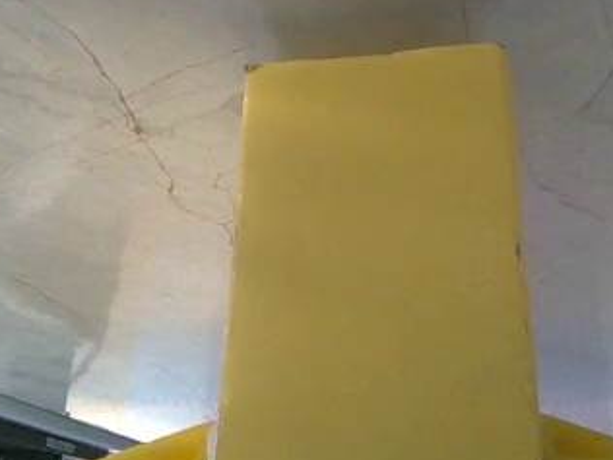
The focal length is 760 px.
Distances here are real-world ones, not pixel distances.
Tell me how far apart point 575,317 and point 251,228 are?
0.516 ft

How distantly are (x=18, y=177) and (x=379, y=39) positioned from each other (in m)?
0.077

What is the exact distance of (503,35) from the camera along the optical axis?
0.303 ft

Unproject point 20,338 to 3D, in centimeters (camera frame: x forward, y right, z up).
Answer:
(26.0, -9.3, -3.5)

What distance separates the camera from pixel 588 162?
12.3 cm

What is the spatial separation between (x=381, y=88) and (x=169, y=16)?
0.028 meters

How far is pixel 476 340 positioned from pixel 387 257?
12 millimetres

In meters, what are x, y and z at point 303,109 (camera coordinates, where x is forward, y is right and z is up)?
(0.085, 0.000, 0.014)

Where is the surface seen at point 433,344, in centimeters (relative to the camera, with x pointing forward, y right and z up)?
(7.4, 1.2, -1.1)

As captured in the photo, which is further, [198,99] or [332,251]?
[198,99]

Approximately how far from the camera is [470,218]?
7.7 centimetres

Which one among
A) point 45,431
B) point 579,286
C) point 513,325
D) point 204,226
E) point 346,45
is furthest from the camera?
point 45,431

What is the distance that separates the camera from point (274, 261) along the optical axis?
80mm

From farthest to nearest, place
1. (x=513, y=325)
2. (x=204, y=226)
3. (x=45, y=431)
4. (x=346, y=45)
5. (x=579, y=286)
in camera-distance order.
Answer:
1. (x=45, y=431)
2. (x=579, y=286)
3. (x=204, y=226)
4. (x=346, y=45)
5. (x=513, y=325)

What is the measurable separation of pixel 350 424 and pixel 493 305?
18 millimetres

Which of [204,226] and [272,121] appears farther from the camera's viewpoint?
[204,226]

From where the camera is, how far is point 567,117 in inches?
4.32

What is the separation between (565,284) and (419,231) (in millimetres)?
121

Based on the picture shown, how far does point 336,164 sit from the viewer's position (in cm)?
8.2

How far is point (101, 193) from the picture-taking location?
14.4 cm

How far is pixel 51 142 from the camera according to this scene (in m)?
0.125

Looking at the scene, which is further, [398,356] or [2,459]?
[2,459]

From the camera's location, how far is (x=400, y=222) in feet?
0.257
